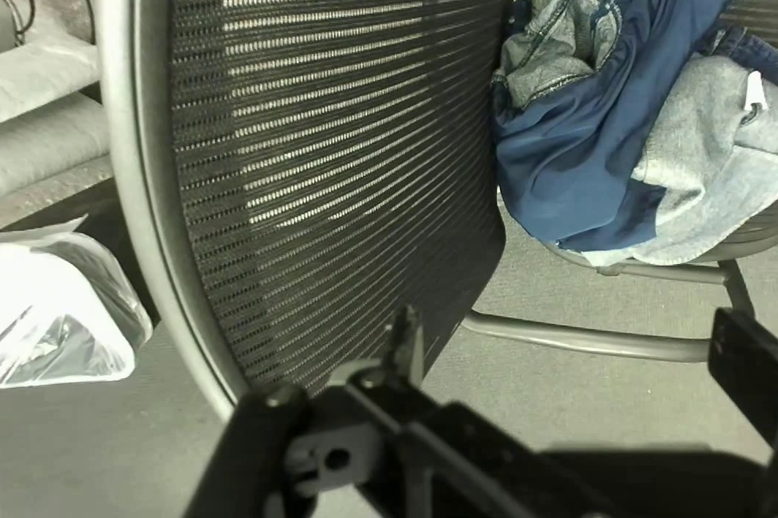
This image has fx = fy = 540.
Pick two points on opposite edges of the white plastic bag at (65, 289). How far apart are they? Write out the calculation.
Physical size ≈ 29.8 cm
Edges: (61, 227), (72, 382)
Size in the image = √((72 − 61)² + (382 − 227)²) = 155 px
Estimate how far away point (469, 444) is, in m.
0.088
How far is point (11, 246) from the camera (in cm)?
90.1
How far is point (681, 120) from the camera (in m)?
0.554
